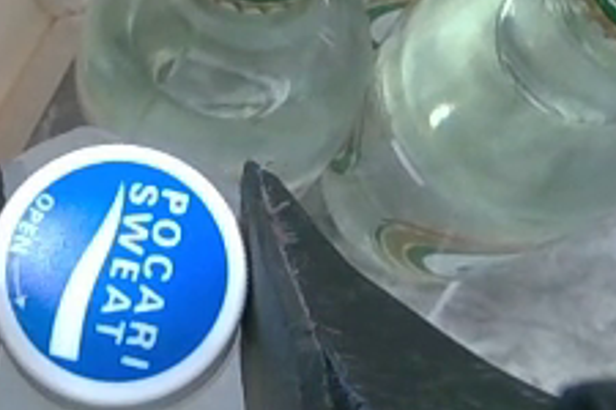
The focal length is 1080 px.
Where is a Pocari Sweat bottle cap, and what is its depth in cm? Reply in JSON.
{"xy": [116, 263], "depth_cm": 12.3}
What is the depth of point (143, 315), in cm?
12.0
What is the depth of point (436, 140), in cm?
22.7
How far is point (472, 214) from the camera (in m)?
0.23
